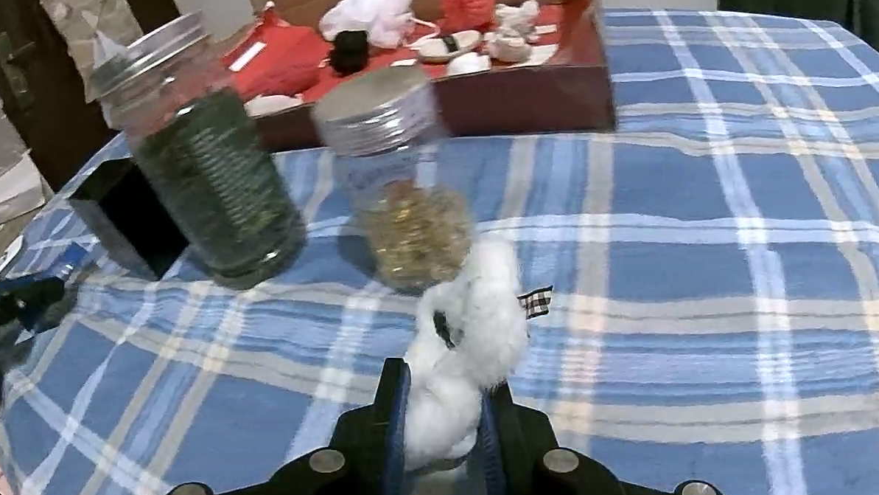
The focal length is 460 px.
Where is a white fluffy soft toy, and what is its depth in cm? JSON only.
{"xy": [472, 333], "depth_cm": 11.4}
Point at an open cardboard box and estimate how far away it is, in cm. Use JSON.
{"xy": [516, 104], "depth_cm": 22.3}
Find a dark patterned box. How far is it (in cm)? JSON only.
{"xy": [129, 218], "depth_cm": 22.0}
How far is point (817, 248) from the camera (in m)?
0.134
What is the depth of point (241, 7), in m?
1.346
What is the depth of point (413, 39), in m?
0.407
